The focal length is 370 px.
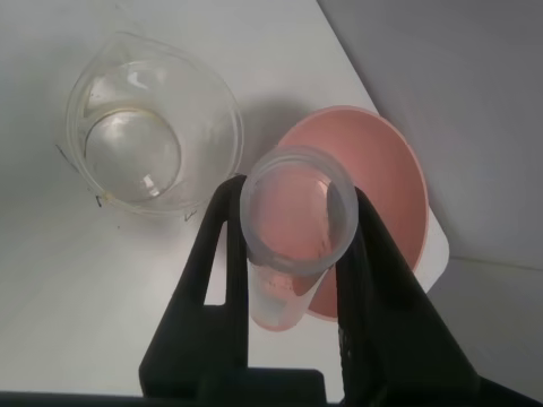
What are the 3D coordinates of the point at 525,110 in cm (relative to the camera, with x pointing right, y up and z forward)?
(18.2, 6.7, 26.9)

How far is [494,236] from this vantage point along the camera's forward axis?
1.227 feet

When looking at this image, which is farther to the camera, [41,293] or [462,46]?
[462,46]

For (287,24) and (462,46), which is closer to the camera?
(462,46)

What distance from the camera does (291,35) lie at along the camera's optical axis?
0.317 meters

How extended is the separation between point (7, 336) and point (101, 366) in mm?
62

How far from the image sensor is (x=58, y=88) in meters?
0.236

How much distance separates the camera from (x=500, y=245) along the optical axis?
378 mm

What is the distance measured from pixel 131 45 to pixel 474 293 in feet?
1.538

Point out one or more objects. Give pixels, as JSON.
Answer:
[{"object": "beaker", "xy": [153, 136]}]

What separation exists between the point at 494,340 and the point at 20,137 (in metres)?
0.599

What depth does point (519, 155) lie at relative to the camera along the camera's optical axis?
0.296 m

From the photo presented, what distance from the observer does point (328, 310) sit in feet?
0.845

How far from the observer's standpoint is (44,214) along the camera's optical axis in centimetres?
23.2

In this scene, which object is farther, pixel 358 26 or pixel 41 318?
pixel 358 26

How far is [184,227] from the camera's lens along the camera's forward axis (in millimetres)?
275

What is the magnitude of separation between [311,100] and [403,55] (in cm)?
8.2

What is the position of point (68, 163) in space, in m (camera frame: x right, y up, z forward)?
(-0.135, 0.027, 0.239)
